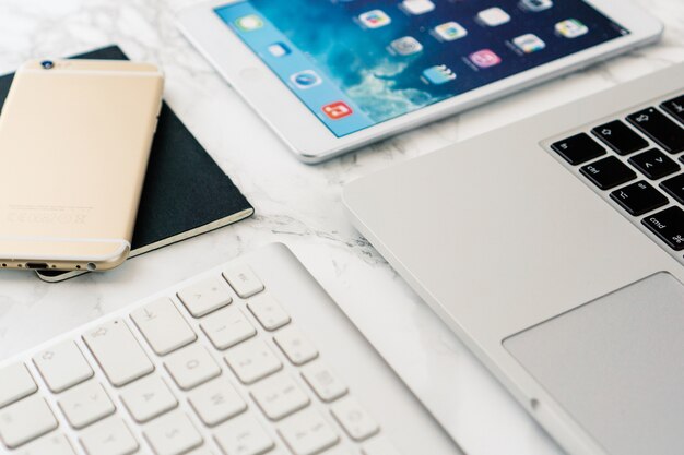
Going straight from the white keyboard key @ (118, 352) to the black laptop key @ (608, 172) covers 19.9 cm.
